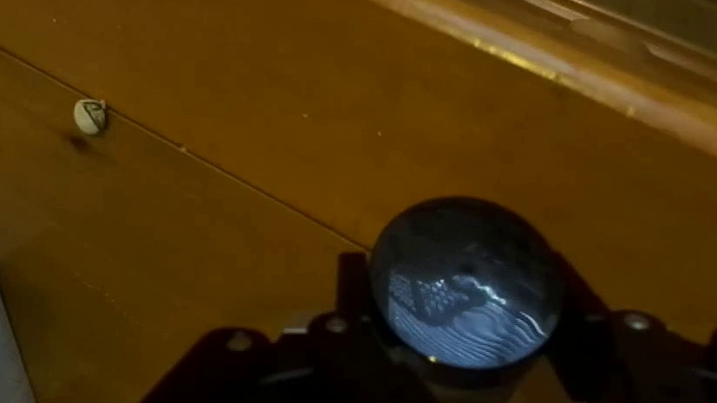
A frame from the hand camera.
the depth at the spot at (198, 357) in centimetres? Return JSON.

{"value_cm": 11.3}

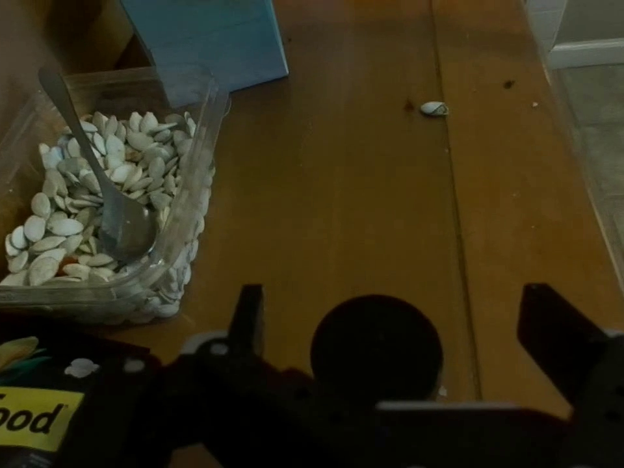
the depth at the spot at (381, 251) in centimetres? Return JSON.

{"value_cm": 29.4}

